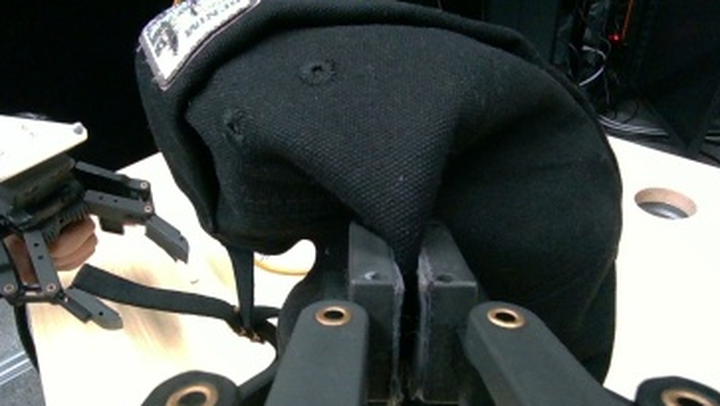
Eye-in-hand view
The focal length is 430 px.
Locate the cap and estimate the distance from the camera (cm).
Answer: x=397, y=125, 9 centimeters
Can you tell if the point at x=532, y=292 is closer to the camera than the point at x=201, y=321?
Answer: yes
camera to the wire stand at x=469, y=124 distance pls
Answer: not in this picture
